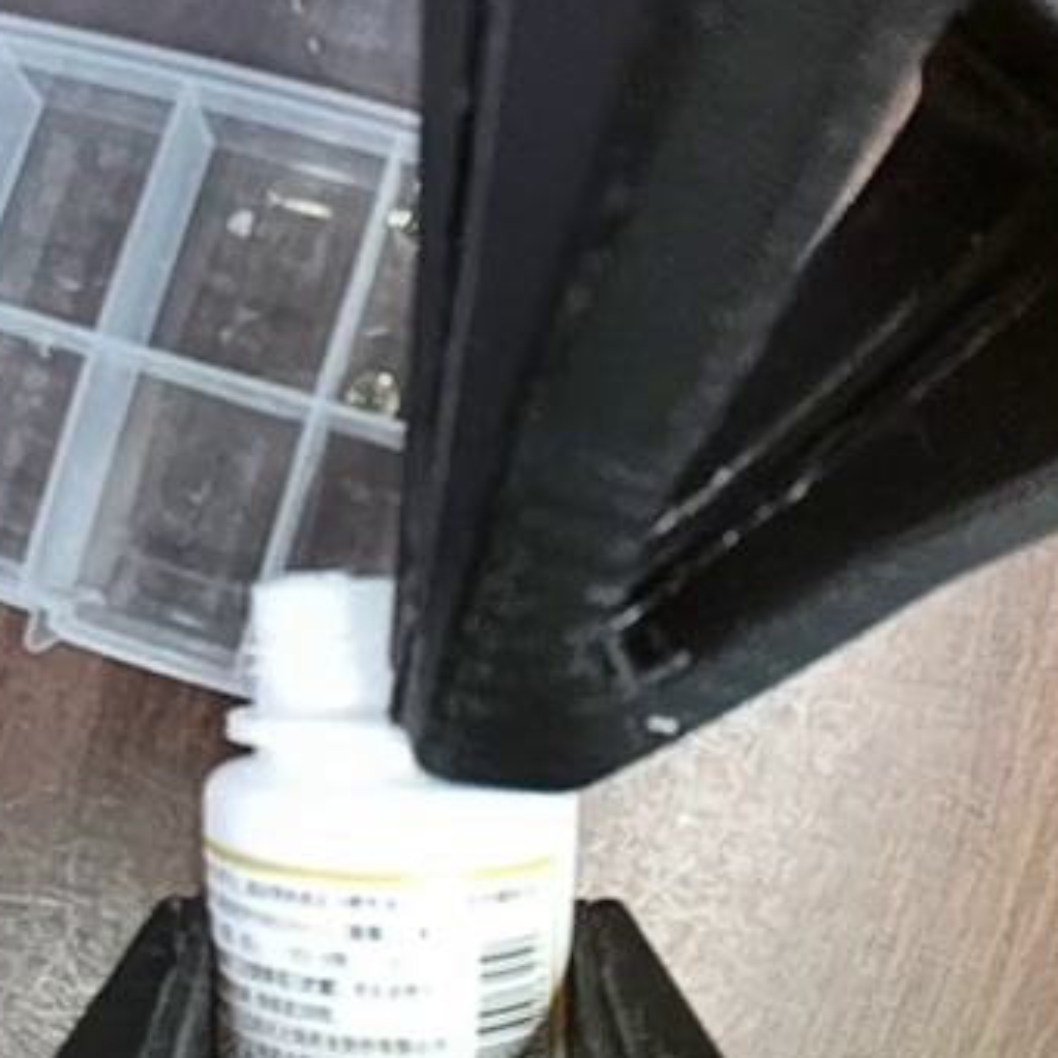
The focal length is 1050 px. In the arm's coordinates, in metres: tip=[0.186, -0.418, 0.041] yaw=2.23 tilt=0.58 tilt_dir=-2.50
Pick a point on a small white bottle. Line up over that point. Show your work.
Small white bottle: at (389, 901)
Where the gripper would land: (389, 954)
Gap right in the picture ≈ 0.000 m
Gap up in the picture ≈ 0.013 m
Picture right, in the arm's axes = (cos(yaw), sin(yaw)) = (cos(2.23), sin(2.23)) = (-0.612, 0.790)
Picture up, in the arm's axes = (-sin(yaw), cos(yaw)) = (-0.790, -0.612)
Move = gap right × picture right + gap up × picture up = 0.000 × (-0.612, 0.790) + 0.013 × (-0.790, -0.612) = (-0.010, -0.008) m
Target = tip + move = (0.186, -0.418) + (-0.010, -0.008) = (0.176, -0.426) m
Length of the move = √((-0.010)² + (-0.008)²) = 0.013 m
Lined up already (within 0.02 m)? 0.013 < 0.02, so yes
